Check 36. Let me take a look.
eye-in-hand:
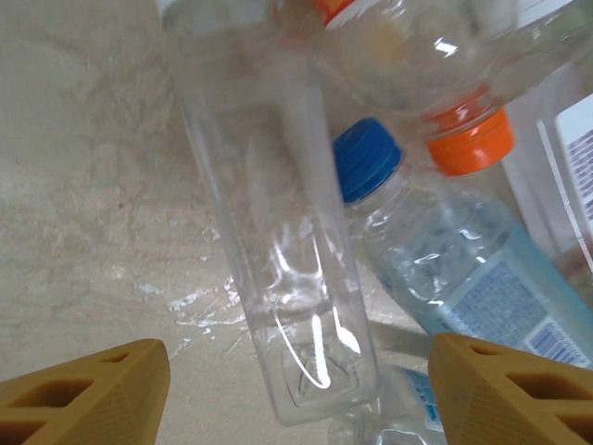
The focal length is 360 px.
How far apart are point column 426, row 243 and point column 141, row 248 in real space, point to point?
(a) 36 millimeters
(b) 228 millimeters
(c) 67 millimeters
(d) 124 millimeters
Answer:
d
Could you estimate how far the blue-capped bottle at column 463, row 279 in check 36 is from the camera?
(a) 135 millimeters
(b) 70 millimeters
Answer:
a
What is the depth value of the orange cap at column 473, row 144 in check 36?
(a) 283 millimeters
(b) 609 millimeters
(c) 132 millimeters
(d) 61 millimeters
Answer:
c
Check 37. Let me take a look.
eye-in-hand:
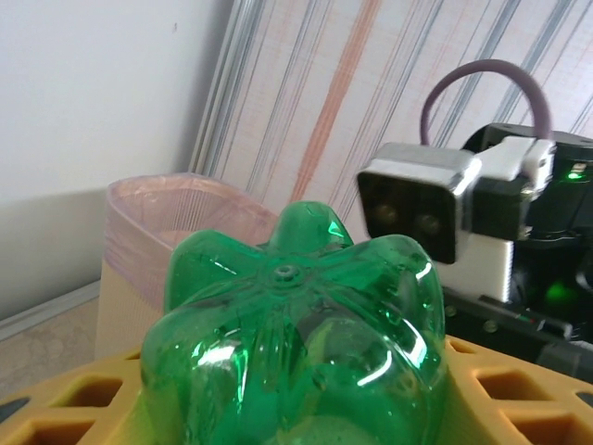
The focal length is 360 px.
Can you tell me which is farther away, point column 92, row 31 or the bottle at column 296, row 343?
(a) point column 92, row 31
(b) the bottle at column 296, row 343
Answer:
a
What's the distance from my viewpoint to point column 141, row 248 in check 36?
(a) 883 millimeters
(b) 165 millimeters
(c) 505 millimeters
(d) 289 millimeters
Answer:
b
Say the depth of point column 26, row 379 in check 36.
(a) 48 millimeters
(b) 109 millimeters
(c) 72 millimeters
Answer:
c
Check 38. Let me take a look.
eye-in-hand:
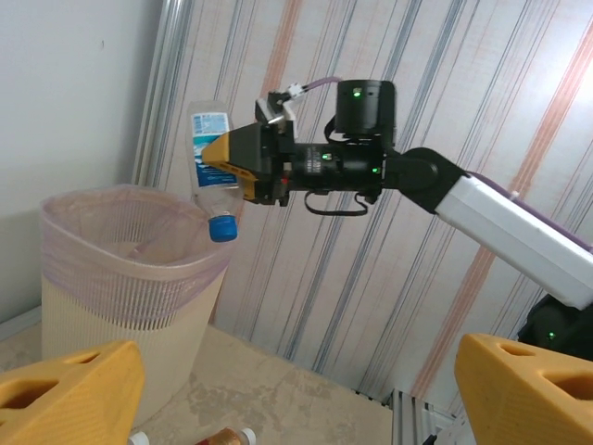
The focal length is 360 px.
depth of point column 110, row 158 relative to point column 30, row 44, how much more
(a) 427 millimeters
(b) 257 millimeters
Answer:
b
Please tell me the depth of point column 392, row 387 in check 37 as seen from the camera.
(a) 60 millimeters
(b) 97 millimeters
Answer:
a
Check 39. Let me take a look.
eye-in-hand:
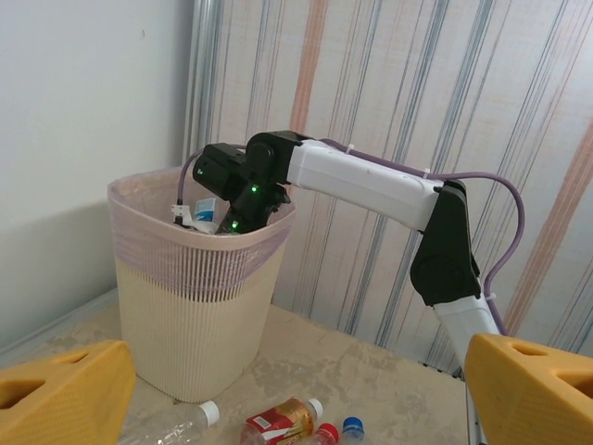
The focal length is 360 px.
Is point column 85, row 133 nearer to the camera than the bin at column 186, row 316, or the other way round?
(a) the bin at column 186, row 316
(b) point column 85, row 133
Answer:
a
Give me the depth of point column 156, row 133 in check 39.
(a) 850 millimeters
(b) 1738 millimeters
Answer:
a
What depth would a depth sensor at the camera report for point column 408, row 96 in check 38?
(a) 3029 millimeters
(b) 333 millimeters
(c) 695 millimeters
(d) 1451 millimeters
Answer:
c
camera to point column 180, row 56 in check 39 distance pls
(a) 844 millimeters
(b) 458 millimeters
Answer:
a
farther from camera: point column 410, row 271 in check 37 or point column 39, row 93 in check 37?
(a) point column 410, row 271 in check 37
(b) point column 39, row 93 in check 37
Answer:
b
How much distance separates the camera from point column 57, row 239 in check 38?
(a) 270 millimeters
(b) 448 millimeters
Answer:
b
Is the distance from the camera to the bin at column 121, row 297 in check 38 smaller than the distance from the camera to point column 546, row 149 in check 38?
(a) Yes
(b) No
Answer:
a
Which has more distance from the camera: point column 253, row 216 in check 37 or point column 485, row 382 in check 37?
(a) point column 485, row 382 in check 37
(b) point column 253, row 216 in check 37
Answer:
b
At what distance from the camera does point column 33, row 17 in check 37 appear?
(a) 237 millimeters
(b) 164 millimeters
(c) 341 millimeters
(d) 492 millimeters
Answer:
d
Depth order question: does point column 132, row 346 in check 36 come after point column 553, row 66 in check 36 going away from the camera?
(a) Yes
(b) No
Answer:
b
